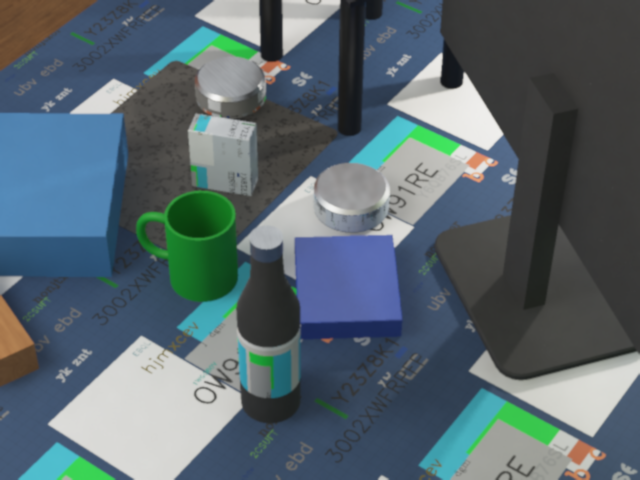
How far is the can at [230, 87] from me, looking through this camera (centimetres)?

178 centimetres.

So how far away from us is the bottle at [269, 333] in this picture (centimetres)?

137 centimetres.

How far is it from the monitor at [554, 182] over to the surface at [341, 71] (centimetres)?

36 centimetres.

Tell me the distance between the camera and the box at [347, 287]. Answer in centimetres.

156 centimetres.

